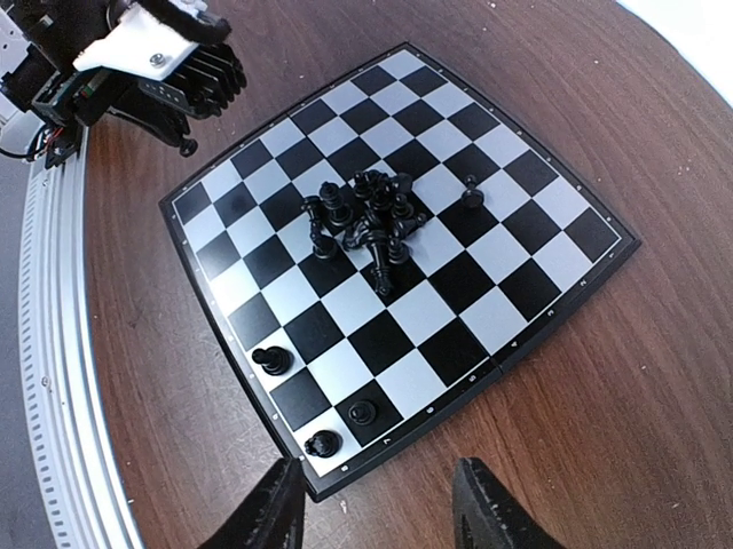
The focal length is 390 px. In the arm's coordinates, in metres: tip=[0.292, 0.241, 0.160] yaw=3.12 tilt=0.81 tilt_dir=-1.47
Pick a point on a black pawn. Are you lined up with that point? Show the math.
Black pawn: at (324, 443)
Spot straight below the gripper: (409, 447)
Gap right in the image ≈ -0.050 m
Gap up in the image ≈ 0.004 m
Image right, in the arm's axes = (cos(yaw), sin(yaw)) = (cos(3.12), sin(3.12)) = (-1.000, 0.022)
Image up, in the arm's axes = (-sin(yaw), cos(yaw)) = (-0.022, -1.000)
Move = gap right × image right + gap up × image up = -0.050 × (-1.000, 0.022) + 0.004 × (-0.022, -1.000) = (0.050, -0.005) m
Goal = tip + move = (0.292, 0.241) + (0.050, -0.005) = (0.342, 0.236) m
Length of the move = √(0.050² + (-0.005)²) = 0.050 m
Lined up (within 0.02 m)? 0.050 ≥ 0.02, so no
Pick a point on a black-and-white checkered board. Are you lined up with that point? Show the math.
Black-and-white checkered board: at (495, 275)
Spot straight below the gripper: (409, 447)
Gap right in the image ≈ 0.061 m
Gap up in the image ≈ 0.104 m
Image right, in the arm's axes = (cos(yaw), sin(yaw)) = (cos(3.12), sin(3.12)) = (-1.000, 0.022)
Image up, in the arm's axes = (-sin(yaw), cos(yaw)) = (-0.022, -1.000)
Move = gap right × image right + gap up × image up = 0.061 × (-1.000, 0.022) + 0.104 × (-0.022, -1.000) = (-0.063, -0.103) m
Goal = tip + move = (0.292, 0.241) + (-0.063, -0.103) = (0.229, 0.138) m
Length of the move = √((-0.063)² + (-0.103)²) = 0.121 m
Lined up (within 0.02 m)? 0.121 ≥ 0.02, so no
